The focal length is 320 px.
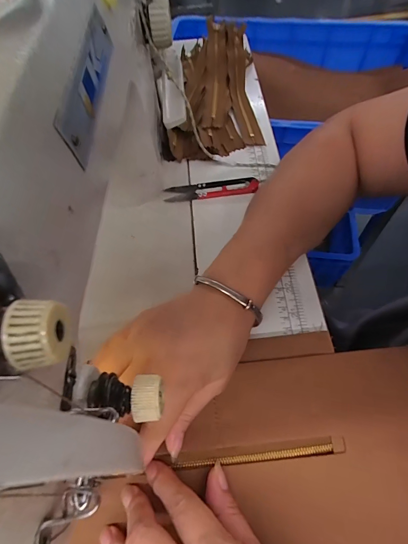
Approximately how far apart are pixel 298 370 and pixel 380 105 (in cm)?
25.5

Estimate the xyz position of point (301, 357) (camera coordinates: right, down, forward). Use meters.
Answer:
(0.082, 0.072, 0.271)

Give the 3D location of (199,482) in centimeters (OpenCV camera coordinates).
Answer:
(-0.3, 15.1, 22.9)

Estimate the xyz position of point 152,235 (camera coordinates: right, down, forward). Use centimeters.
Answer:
(-5.5, -3.8, 34.6)

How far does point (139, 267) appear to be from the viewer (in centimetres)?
32.7

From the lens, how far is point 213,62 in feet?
1.42

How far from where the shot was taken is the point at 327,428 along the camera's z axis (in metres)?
0.24

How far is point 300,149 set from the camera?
0.32 metres

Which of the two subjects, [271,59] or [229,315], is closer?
[229,315]

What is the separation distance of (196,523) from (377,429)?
0.482 ft

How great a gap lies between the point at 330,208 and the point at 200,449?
0.748ft

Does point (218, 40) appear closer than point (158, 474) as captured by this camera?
No

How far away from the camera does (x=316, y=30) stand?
0.69 metres

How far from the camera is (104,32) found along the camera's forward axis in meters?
0.19

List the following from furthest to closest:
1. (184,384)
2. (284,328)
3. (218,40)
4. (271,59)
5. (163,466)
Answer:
(271,59), (218,40), (284,328), (163,466), (184,384)

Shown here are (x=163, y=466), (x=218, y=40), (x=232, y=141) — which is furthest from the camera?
(x=218, y=40)

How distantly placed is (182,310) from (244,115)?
1.006ft

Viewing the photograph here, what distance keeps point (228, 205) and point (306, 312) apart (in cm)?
14.7

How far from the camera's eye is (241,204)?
0.36 metres

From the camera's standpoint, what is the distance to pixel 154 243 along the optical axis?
0.34 m

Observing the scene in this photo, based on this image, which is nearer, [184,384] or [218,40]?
[184,384]

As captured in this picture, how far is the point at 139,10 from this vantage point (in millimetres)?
288

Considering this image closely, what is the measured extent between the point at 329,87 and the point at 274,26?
17.7 centimetres
